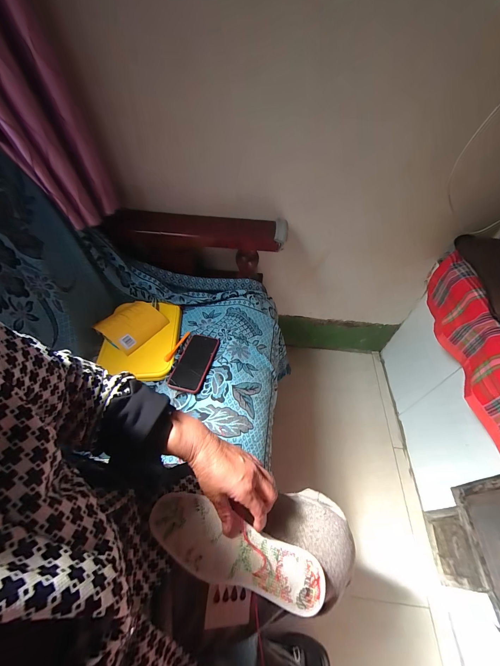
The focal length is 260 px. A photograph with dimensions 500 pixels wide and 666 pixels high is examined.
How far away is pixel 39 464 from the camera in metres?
0.182

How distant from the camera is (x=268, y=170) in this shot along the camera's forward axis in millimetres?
817

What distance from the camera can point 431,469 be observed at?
0.878 m

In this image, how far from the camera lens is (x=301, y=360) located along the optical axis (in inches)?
46.13

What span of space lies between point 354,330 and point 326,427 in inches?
16.59

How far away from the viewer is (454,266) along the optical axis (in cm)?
73.9

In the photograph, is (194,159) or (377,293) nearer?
(194,159)

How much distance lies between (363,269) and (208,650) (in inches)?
36.98

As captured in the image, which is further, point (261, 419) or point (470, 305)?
point (470, 305)

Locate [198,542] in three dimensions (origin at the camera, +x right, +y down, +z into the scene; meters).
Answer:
(-0.065, 0.265, 0.342)

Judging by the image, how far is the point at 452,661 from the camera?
658mm

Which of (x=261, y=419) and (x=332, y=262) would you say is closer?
(x=261, y=419)

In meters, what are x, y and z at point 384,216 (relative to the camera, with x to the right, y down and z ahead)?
(0.398, -0.346, 0.751)

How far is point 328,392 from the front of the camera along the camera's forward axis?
1096mm

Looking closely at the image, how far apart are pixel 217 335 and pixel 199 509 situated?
416mm

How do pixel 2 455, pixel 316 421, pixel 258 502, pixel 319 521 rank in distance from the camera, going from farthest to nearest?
pixel 316 421 > pixel 319 521 > pixel 258 502 > pixel 2 455

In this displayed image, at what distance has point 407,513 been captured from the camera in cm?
84.9

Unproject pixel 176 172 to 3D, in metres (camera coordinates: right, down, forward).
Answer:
(-0.242, -0.534, 0.848)

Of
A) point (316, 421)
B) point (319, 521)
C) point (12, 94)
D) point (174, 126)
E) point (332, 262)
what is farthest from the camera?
point (316, 421)

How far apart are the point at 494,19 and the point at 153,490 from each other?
954mm

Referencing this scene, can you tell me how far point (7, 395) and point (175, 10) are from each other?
1.328 ft

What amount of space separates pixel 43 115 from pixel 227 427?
72.3 cm

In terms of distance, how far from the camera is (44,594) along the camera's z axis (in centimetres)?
14.0
